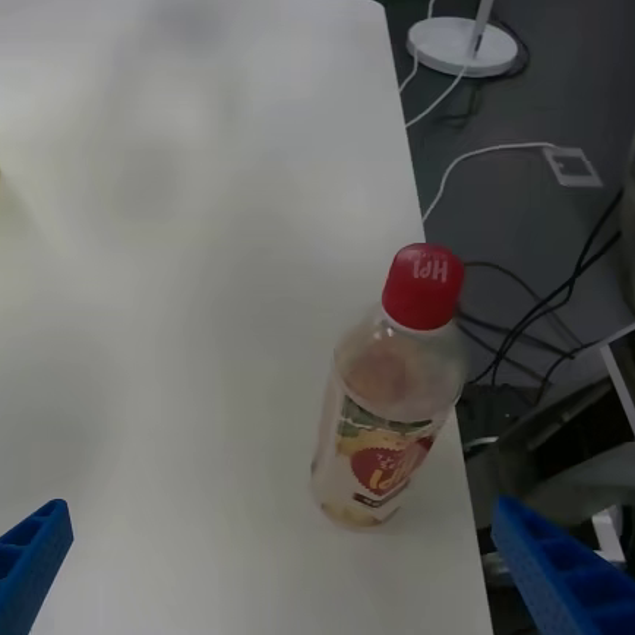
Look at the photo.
For the bottle located at [386, 392] and the red cap, whose distance to the camera is larger?
(a) the bottle (b) the red cap
Answer:
(a)
Would you say the red cap is wider than 1.9 centimetres?
(a) No (b) Yes
Answer:
(b)
Ignore everything else; how wide is the bottle located at [386, 392]?
(a) 2.8 centimetres (b) 6.2 centimetres (c) 1.3 centimetres
Answer:
(b)
